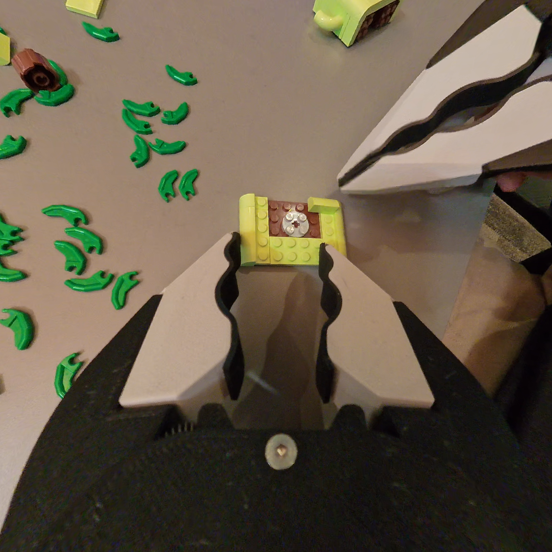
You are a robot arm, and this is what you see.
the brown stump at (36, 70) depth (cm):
13.9
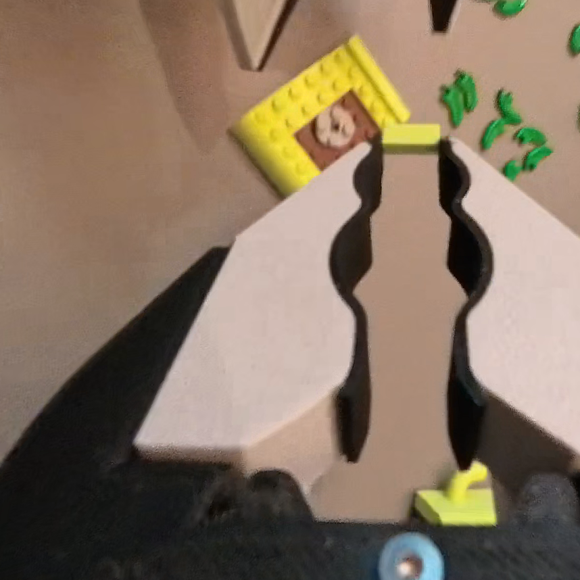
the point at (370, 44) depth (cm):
21.4
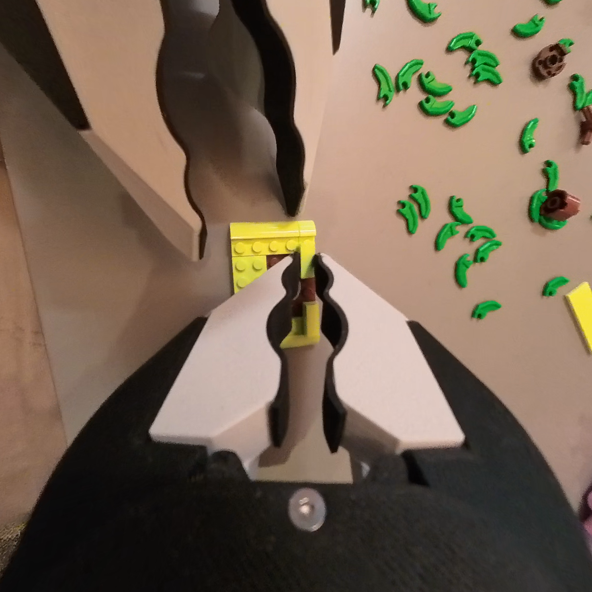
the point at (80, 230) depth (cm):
14.5
